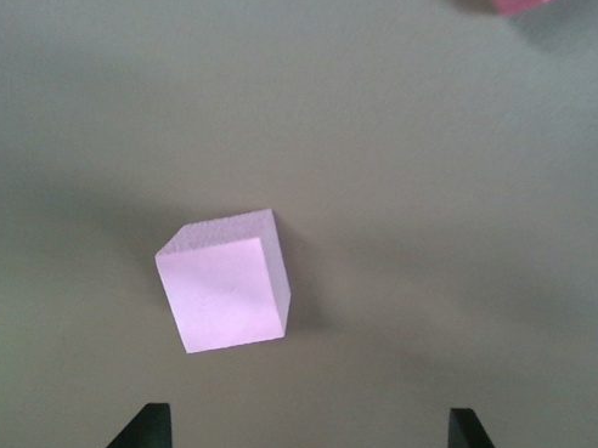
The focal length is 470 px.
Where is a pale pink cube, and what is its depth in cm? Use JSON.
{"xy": [225, 284], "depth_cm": 26.3}
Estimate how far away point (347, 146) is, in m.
0.293
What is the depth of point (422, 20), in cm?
26.8
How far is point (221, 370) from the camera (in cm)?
35.1
